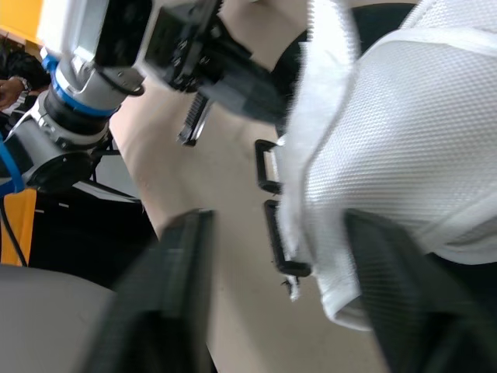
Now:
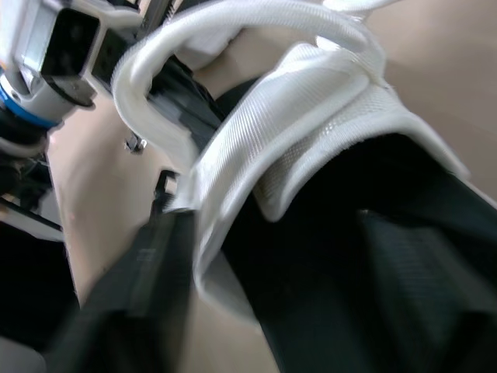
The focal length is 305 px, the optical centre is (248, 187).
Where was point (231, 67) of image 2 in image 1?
[283, 16]
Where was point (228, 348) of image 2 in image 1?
[326, 319]
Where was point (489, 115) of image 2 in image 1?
out of view
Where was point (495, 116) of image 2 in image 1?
out of view
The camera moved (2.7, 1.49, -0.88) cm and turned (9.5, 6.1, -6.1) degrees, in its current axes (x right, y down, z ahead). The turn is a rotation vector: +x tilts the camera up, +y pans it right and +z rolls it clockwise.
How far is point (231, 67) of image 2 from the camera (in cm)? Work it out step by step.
In image 1: (283, 16)
Lens distortion: small
Corrected for the turn = (283, 16) rotated by (-9.5, -6.1, 6.1) degrees = (263, 81)
Parallax in x = 263 - 231 = 32 px
Pixels from centre = 263 - 248 = 15 px
Depth = (focal length · move right - pixels from centre · move ahead) / parallax = (305 · 2.7 - 15 · (-0.88)) / 32 = (823.5 - (-13.2)) / 32 = 836.7 / 32 = 26.1 cm
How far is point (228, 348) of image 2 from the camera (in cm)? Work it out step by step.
In image 1: (326, 319)
Lens distortion: small
Corrected for the turn = (326, 319) rotated by (-9.5, -6.1, 6.1) degrees = (280, 387)
Parallax in x = 280 - 228 = 52 px
Pixels from centre = 280 - 248 = 32 px
Depth = (focal length · move right - pixels from centre · move ahead) / parallax = (305 · 2.7 - 32 · (-0.88)) / 52 = (823.5 - (-28.16)) / 52 = 851.66 / 52 = 16.4 cm
